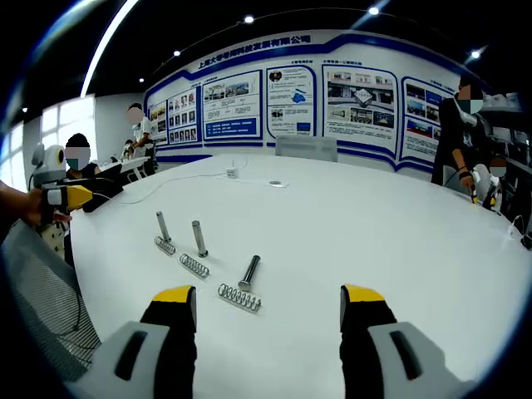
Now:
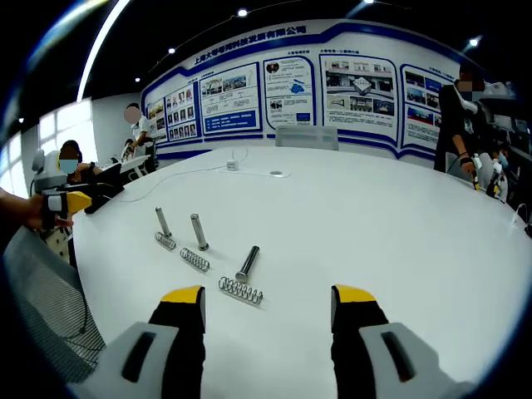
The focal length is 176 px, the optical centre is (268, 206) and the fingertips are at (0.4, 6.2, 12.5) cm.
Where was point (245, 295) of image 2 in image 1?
[244, 302]
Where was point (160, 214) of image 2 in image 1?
[161, 219]
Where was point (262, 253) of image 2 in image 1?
[263, 262]
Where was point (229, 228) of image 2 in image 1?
[229, 236]
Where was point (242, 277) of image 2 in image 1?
[244, 285]
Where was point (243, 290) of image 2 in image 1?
[242, 297]
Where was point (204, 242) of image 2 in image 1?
[204, 249]
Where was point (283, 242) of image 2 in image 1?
[282, 252]
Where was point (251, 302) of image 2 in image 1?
[249, 310]
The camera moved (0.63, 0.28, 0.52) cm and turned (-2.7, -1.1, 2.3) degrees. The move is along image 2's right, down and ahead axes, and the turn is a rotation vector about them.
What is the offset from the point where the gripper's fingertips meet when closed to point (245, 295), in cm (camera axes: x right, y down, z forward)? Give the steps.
Match in image 1: (244, 302)
Lens distortion: too large to triangulate
Estimated depth ≈ 17.4 cm
Right of the camera ≈ -2.6 cm
Down from the camera ≈ 9.8 cm
Offset = (right, down, depth) − fingertips = (-2.6, 9.8, 17.4) − (0.4, 6.2, 12.5) = (-3.0, 3.6, 4.9) cm
Would closing now pinch that exact spot? no
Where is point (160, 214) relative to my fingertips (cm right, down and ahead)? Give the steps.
Match in image 1: (161, 219)
Lens distortion: too large to triangulate
Estimated depth ≈ 25.7 cm
Right of the camera ≈ -18.3 cm
Down from the camera ≈ 1.5 cm
Offset = (right, down, depth) − fingertips = (-18.3, 1.5, 25.7) − (0.4, 6.2, 12.5) = (-18.7, -4.7, 13.2) cm
Would closing now pinch that exact spot? no
